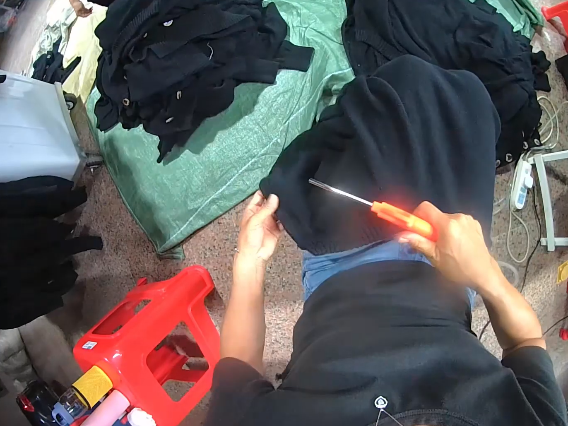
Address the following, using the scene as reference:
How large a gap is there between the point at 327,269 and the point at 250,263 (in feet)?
0.426

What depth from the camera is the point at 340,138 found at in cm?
40.9

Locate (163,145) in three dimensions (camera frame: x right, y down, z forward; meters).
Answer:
(-0.415, -0.228, 0.782)

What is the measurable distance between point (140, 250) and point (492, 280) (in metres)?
1.090

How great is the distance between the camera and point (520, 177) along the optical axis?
1.826 feet

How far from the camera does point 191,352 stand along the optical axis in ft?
3.166

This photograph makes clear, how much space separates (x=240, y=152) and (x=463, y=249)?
2.261 feet

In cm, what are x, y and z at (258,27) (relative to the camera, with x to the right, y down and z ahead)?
(-9.7, -58.7, 64.9)

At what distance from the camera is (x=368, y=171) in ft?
1.156

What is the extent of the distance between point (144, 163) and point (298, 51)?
2.189 feet

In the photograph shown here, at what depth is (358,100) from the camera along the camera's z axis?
1.199ft

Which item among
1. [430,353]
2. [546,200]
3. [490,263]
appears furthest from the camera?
[546,200]

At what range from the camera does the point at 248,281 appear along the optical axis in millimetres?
416

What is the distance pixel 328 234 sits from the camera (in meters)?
0.405

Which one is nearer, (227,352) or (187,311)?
(227,352)

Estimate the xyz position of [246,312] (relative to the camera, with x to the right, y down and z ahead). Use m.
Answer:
(-0.065, 0.164, 0.397)

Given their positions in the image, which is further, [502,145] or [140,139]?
[140,139]

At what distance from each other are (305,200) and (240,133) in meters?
0.437

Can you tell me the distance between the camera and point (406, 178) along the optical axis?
0.329 m

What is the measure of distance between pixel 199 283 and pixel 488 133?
0.889 meters

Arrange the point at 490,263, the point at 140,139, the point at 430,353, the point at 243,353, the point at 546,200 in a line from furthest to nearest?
the point at 140,139 > the point at 546,200 > the point at 243,353 > the point at 490,263 > the point at 430,353

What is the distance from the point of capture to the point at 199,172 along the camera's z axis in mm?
817

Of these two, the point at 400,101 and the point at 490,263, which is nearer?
the point at 490,263
